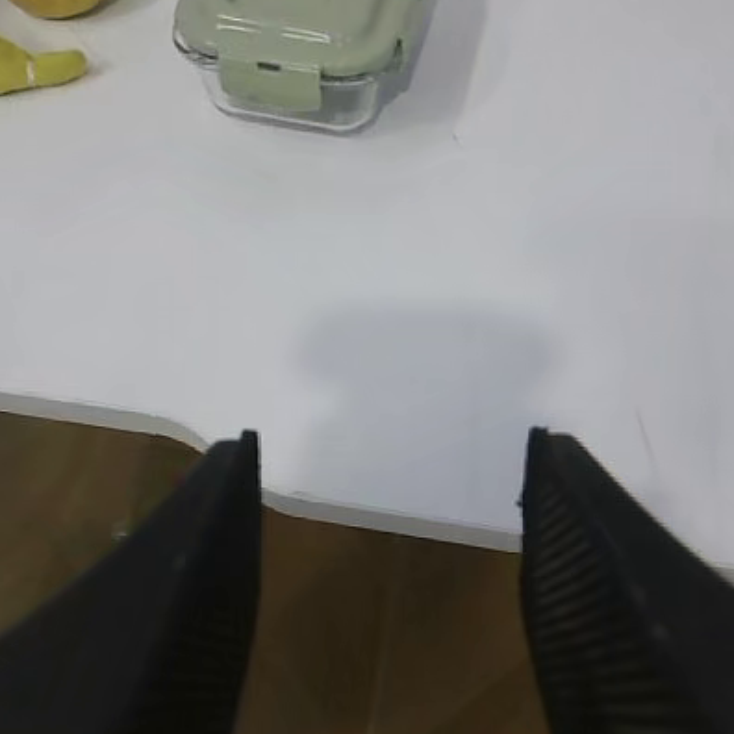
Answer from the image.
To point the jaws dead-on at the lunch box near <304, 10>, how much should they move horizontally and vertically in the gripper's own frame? Left by 29mm and up by 27mm
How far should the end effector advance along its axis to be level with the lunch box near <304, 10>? Approximately 305mm
